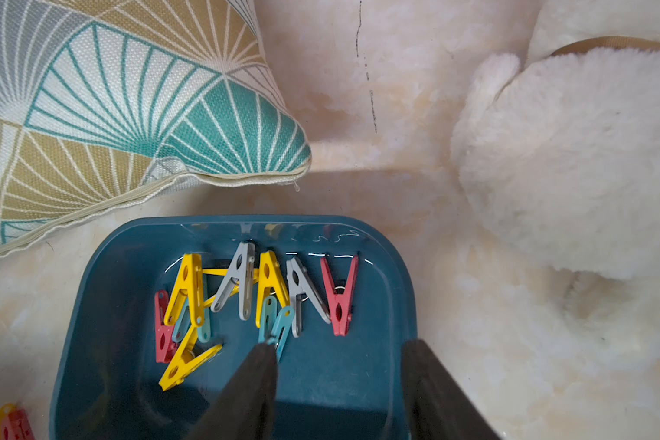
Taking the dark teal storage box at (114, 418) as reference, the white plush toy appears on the right side in the photo.
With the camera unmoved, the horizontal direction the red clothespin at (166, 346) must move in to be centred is right.
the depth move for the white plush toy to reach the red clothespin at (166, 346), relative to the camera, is farther
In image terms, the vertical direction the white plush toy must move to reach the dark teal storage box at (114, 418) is down.
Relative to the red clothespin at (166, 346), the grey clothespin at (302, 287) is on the right in the image.
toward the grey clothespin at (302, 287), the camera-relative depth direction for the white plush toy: farther
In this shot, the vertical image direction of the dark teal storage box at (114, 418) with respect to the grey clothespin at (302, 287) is down.
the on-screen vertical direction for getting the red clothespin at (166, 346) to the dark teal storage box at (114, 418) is down
